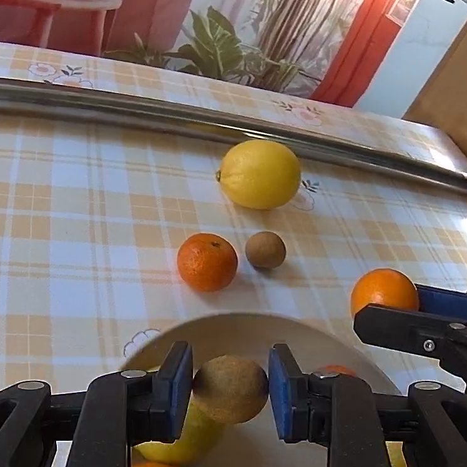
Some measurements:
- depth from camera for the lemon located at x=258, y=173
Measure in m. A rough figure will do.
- 0.33m
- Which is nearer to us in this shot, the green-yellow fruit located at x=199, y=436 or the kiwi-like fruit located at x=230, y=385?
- the kiwi-like fruit
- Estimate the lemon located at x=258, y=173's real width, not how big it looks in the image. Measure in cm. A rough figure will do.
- 6cm
